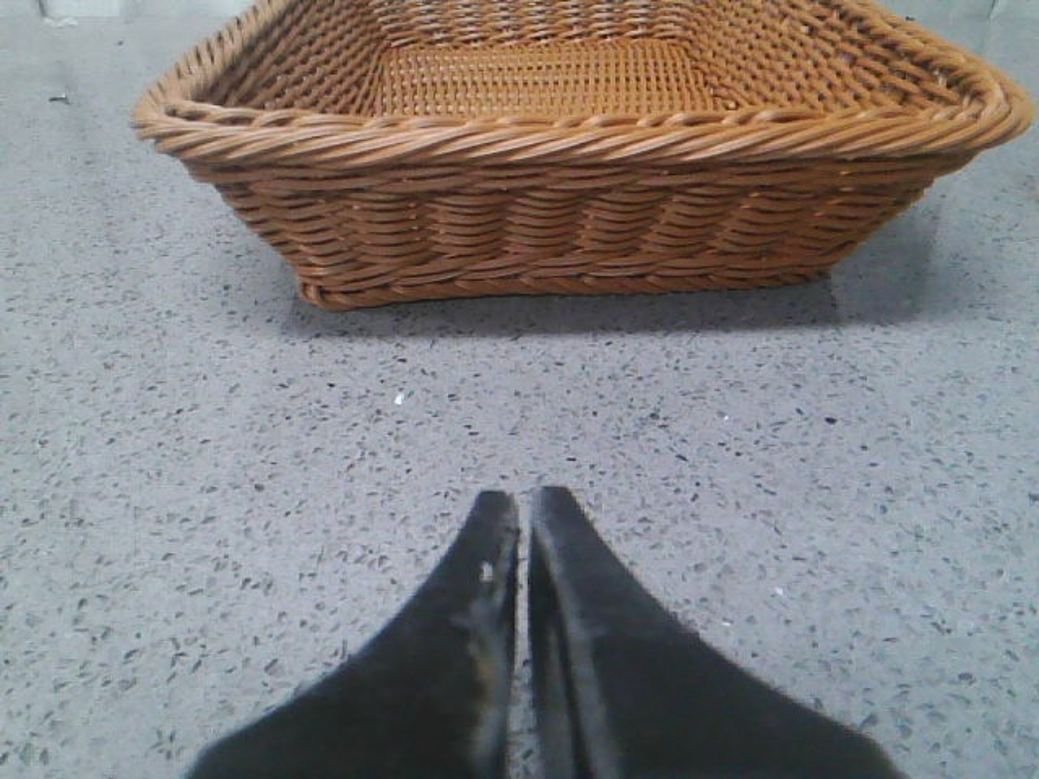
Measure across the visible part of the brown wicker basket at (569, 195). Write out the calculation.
Actual size ≈ 20.5 cm
Edge pixels: (168, 154), (978, 154)
Apparent size = 978 - 168 = 810 px
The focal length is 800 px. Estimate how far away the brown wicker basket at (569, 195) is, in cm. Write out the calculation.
Depth = focal length * actual size / apparent size = 800 * 20.5 / 810 = 20.2 cm
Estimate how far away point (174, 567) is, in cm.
17.1
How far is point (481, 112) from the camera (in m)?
0.38
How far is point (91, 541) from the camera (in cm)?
17.7
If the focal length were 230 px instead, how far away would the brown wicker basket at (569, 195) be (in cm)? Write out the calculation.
Depth = focal length * actual size / apparent size = 230 * 20.5 / 810 = 5.8 cm
